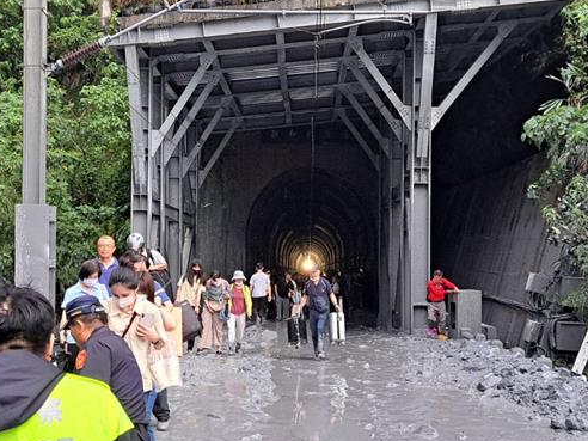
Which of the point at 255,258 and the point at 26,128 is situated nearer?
the point at 26,128

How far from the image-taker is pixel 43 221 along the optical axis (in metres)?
7.15

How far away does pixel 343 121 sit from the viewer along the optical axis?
2154 centimetres

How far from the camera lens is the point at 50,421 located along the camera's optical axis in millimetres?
1743

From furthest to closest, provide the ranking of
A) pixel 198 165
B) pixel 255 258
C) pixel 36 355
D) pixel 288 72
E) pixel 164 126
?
1. pixel 255 258
2. pixel 198 165
3. pixel 288 72
4. pixel 164 126
5. pixel 36 355

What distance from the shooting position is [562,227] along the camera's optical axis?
11.0 m

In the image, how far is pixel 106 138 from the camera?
55.0 ft

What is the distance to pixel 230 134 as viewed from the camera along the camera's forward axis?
20228 millimetres

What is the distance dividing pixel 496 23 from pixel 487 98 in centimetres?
341

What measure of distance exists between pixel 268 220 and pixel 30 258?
23151 millimetres

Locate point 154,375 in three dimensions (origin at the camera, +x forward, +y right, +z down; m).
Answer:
(4.89, -0.92, 1.03)

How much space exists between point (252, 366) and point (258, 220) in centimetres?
1752

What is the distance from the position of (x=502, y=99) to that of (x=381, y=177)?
514 cm

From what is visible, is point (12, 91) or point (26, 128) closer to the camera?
point (26, 128)

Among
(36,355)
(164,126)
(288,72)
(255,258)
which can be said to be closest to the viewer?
(36,355)

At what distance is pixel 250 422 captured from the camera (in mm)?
7295

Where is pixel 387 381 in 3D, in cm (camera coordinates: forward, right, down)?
(973, 121, 210)

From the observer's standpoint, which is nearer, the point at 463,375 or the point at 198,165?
the point at 463,375

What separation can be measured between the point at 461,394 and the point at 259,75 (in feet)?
34.5

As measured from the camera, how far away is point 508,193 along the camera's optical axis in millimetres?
17673

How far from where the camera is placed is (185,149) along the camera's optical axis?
62.2 feet

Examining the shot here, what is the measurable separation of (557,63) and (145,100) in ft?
26.0

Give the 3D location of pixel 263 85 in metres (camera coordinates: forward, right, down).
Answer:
(18.48, -0.76, -3.30)
